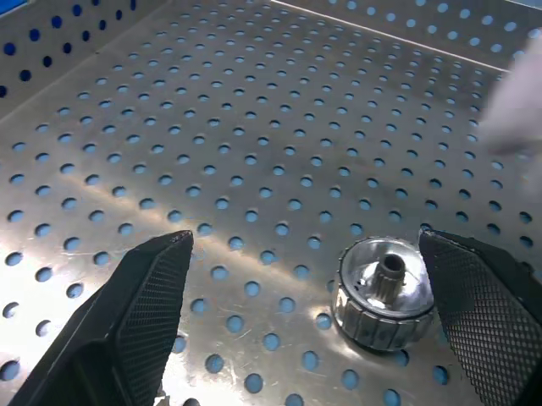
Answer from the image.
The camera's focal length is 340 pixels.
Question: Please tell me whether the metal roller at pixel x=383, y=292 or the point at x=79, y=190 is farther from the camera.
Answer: The point at x=79, y=190.

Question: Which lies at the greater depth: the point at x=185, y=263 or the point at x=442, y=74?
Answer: The point at x=442, y=74.

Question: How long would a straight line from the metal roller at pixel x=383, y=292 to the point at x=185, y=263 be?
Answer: 7.3 centimetres.

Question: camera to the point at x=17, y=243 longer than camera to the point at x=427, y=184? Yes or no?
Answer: No.

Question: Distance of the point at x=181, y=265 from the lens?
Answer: 9.4 centimetres.

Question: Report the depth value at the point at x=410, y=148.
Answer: 20.5 centimetres.

